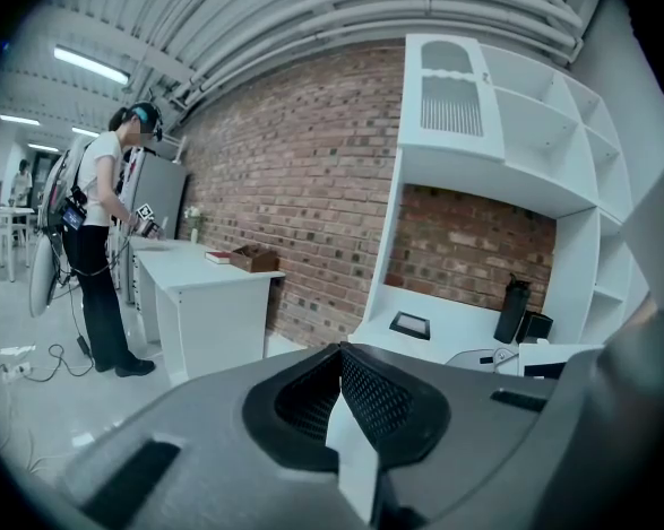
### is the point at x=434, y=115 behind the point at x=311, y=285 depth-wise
no

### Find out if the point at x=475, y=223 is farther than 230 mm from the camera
yes

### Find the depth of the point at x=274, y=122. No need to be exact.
approx. 946 mm

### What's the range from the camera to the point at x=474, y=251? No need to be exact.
approx. 573 mm

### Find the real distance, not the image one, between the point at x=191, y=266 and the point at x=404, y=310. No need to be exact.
approx. 922 mm

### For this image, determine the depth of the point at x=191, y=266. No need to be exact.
approx. 645 mm

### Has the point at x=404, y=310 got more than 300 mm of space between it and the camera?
yes

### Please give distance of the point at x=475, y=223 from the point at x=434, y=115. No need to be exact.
approx. 448 mm

